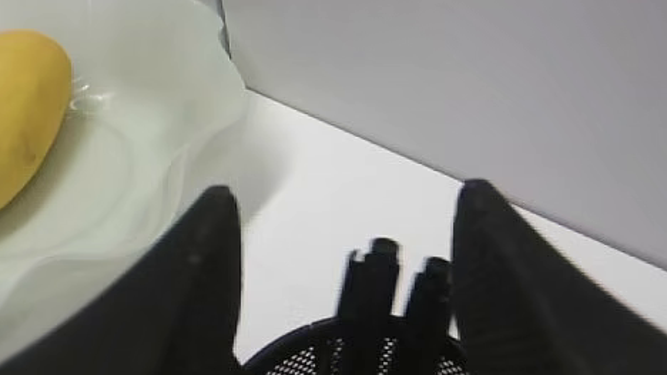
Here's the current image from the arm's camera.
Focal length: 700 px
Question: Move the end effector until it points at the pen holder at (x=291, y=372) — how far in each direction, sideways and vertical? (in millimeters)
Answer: 14 to the left and 60 down

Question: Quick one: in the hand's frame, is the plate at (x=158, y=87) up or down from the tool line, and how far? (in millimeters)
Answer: 74 down

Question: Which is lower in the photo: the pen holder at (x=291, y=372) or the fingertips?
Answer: the pen holder at (x=291, y=372)

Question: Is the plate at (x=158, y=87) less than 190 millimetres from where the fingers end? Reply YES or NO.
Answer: NO

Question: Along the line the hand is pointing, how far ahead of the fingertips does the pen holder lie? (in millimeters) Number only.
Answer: 29

